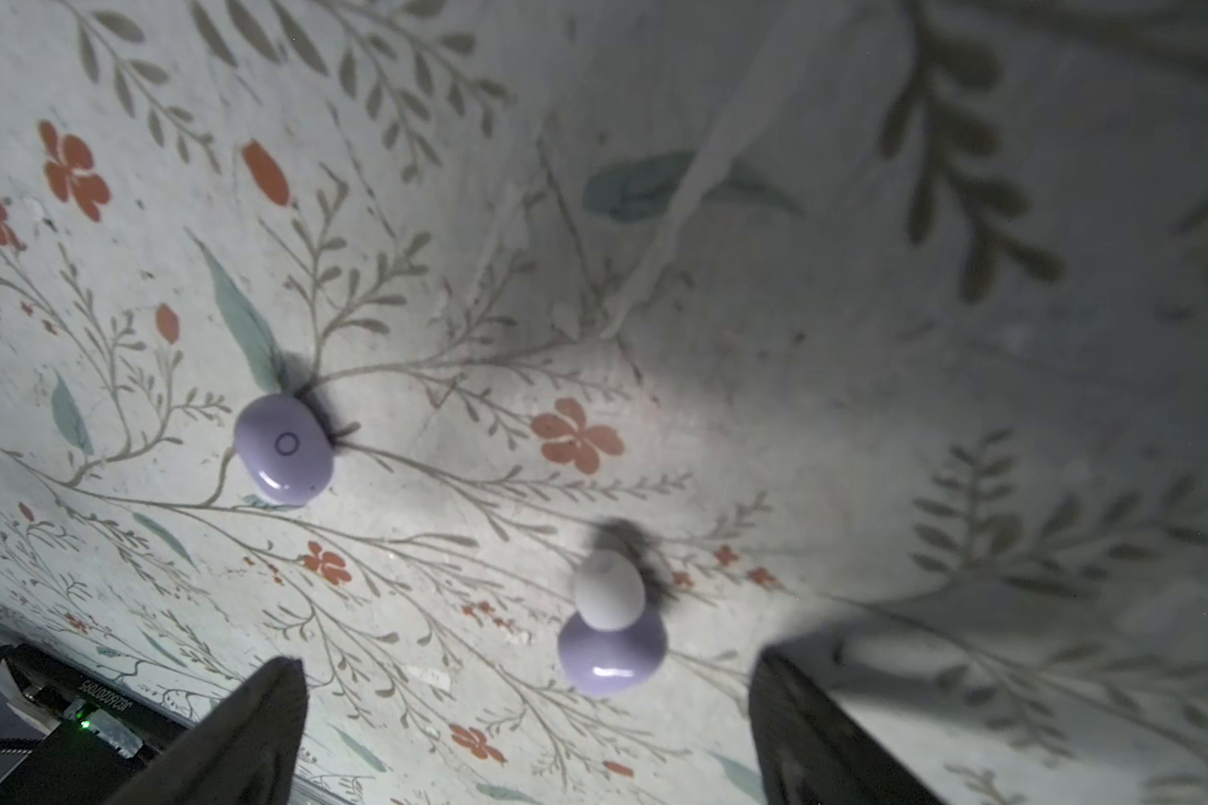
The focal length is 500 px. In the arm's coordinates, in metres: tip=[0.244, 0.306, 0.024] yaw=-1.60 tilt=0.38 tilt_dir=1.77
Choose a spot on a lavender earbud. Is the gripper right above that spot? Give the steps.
Lavender earbud: at (282, 444)
Where the gripper would land: (564, 613)
Offset right in the picture ≈ -0.053 m
Offset up in the picture ≈ 0.036 m
Picture right, in the arm's axes = (cos(yaw), sin(yaw)) = (cos(-1.60), sin(-1.60)) = (-0.029, -1.000)
Picture up, in the arm's axes = (-sin(yaw), cos(yaw)) = (1.000, -0.029)
Move = offset right × picture right + offset up × picture up = -0.053 × (-0.029, -1.000) + 0.036 × (1.000, -0.029) = (0.038, 0.052) m
New position = tip + move = (0.244, 0.306) + (0.038, 0.052) = (0.282, 0.358) m
Distance to move = √(0.038² + 0.052²) = 0.064 m
Lined up (within 0.02 m)? 0.064 ≥ 0.02, so no
